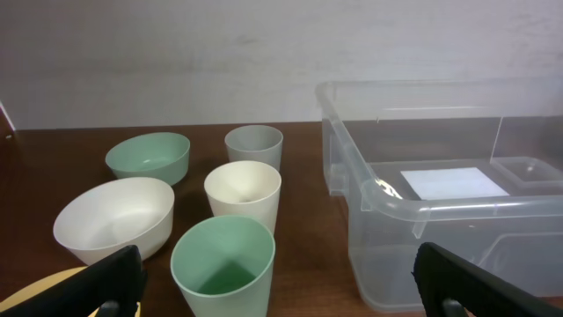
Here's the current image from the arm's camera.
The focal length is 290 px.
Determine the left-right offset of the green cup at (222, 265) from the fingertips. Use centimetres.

From here, 5.6 centimetres left.

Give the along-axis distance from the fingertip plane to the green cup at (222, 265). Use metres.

That'd be 0.123 metres.

